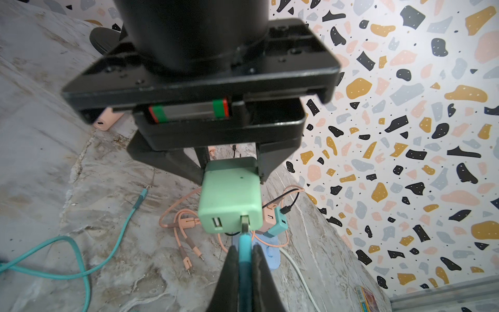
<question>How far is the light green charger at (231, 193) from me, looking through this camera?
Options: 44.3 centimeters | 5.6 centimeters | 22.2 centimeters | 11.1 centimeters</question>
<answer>11.1 centimeters</answer>
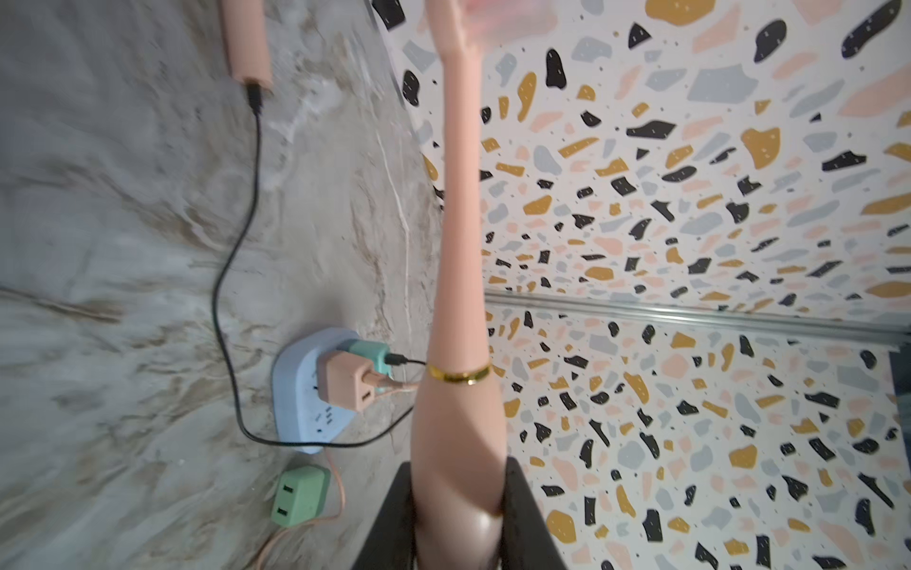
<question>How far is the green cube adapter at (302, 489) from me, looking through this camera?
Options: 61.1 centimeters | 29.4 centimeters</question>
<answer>29.4 centimeters</answer>
